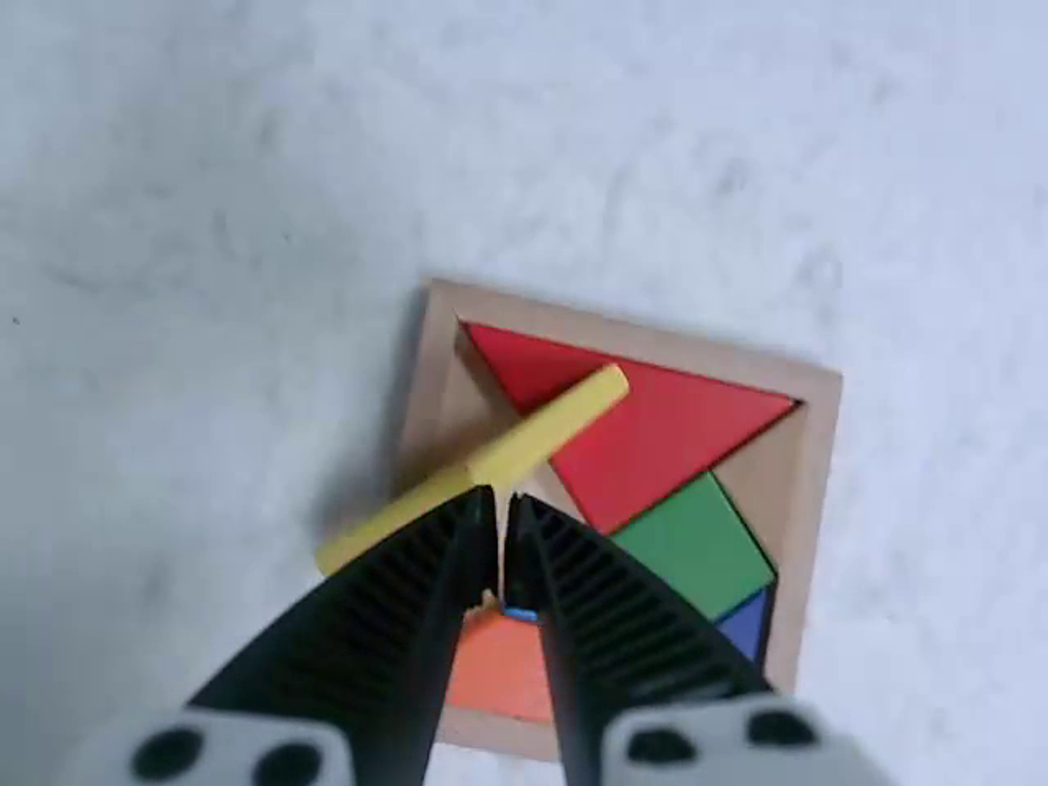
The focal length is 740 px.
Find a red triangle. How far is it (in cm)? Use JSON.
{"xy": [678, 421], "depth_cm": 20.2}
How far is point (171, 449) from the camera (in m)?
0.199
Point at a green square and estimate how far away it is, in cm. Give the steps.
Position in the image: (690, 539)
Endpoints: (660, 503), (730, 608)
Apparent size = sqrt((730 - 660)**2 + (608 - 503)**2) = 126 px
Physical size ~ 3.4 cm
Depth = focal length * physical size / apparent size = 740 * 3.4 / 126 = 20.0 cm
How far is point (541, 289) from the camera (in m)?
0.208
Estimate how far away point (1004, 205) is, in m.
0.221
